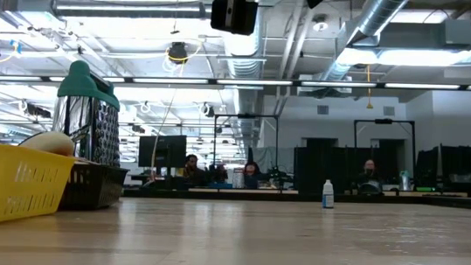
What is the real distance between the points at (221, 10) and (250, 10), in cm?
5.6
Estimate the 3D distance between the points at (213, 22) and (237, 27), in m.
0.03
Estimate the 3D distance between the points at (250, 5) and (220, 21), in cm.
5.8
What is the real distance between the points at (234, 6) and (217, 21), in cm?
3.3
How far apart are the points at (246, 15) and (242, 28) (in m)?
0.01
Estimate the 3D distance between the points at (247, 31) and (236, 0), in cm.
3.8
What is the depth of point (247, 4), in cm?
27.8
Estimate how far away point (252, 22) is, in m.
0.29
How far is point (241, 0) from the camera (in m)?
0.30
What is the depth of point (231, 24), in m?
0.31
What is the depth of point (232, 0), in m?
0.30
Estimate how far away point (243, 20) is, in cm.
28.4
